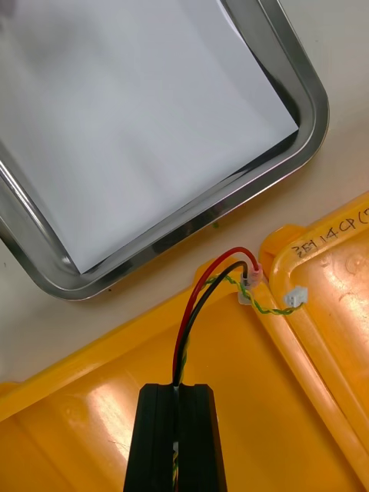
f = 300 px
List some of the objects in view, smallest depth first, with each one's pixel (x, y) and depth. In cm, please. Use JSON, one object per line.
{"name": "metal tray", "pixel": [264, 24], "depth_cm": 19.9}
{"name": "white paper sheet", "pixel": [116, 115], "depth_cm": 23.9}
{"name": "orange plastic bin", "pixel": [330, 257], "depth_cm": 25.6}

